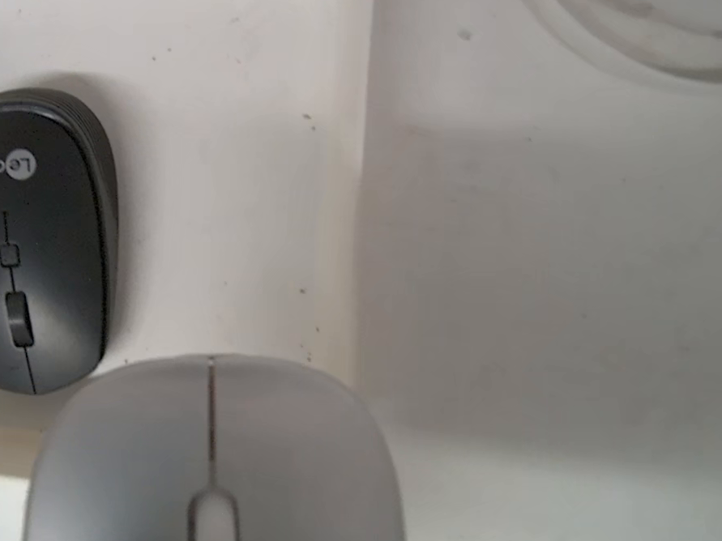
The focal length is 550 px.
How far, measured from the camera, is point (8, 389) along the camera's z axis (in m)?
0.157

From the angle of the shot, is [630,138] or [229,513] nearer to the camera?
[229,513]

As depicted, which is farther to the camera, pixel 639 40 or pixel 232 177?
pixel 639 40

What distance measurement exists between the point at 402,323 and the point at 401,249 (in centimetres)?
2.4

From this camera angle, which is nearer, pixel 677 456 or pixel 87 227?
pixel 87 227

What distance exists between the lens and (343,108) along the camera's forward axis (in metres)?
0.206

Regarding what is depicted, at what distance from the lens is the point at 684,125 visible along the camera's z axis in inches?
8.77

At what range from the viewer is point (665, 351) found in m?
0.207

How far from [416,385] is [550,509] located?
55mm

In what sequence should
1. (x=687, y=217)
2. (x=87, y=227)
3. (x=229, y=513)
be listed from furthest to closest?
(x=687, y=217) > (x=87, y=227) > (x=229, y=513)

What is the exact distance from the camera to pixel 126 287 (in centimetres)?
18.3

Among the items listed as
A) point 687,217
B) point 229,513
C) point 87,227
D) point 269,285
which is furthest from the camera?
point 687,217

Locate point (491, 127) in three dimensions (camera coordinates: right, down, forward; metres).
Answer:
(0.040, -0.044, 0.213)

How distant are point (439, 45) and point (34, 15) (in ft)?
0.497

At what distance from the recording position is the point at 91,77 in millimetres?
195

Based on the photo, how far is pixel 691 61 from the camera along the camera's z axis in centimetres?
22.5

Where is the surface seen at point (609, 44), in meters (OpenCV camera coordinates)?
(0.078, -0.069, 0.224)

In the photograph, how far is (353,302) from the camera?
19.4 centimetres

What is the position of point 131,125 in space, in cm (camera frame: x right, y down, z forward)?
(-8.5, -5.1, 19.4)

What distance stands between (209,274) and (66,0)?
116 millimetres

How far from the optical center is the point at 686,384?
206 mm

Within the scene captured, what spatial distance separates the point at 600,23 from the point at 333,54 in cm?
8.7

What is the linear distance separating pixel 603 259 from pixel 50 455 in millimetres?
188
